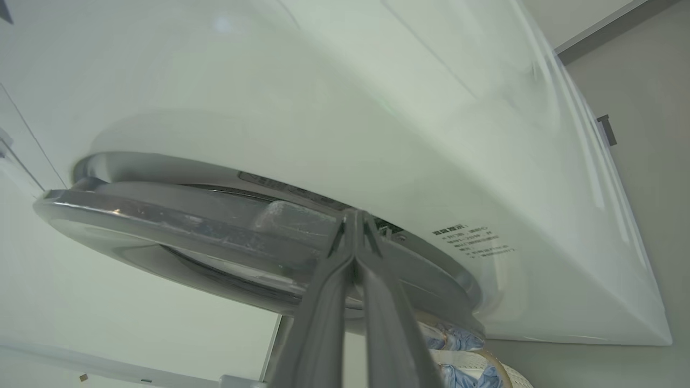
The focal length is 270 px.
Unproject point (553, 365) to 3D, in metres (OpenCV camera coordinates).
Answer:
(0.335, 0.276, 0.400)

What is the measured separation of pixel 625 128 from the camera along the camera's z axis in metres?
0.49

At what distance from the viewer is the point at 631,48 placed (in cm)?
55.8

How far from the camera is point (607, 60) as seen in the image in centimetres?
58.9

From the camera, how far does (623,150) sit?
0.48 meters

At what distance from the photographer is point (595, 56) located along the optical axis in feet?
2.03

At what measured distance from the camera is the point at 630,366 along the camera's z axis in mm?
335

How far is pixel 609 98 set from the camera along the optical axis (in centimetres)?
54.5

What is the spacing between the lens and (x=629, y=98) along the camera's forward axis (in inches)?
20.13

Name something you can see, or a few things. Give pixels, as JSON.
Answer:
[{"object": "washing machine door", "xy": [162, 221]}]
